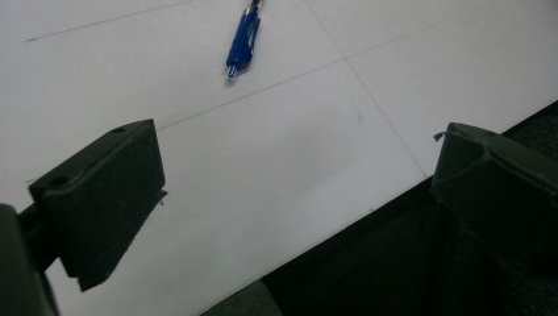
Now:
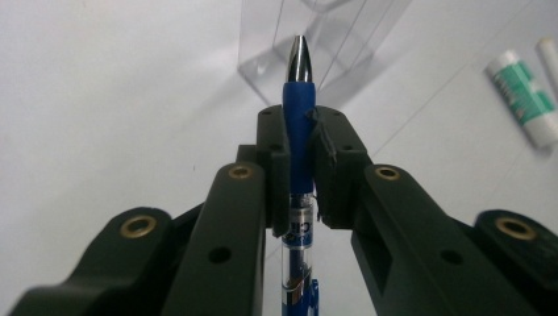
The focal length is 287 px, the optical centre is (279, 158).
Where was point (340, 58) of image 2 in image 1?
out of view
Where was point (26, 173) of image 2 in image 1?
out of view
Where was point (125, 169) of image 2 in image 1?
out of view
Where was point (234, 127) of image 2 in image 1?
out of view
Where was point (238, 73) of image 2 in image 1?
out of view
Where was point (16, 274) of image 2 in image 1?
out of view
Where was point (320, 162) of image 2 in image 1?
on the gripper
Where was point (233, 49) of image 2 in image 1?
out of view
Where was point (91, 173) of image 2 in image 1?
out of view
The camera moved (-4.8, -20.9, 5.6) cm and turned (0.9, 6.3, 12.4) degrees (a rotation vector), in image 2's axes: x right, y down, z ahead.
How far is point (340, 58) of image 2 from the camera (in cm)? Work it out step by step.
Match in image 1: out of view, so can't triangulate
Depth ≈ 21.7 cm
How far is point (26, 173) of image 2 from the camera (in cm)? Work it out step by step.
Match in image 1: out of view, so can't triangulate
Depth ≈ 17.9 cm
